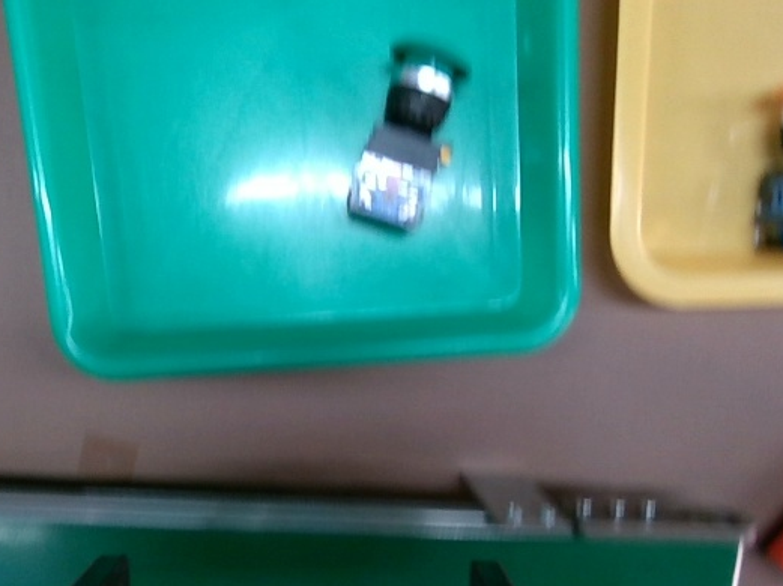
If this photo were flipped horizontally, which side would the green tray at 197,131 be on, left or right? right
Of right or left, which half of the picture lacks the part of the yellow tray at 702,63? left
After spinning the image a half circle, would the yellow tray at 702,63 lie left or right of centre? left
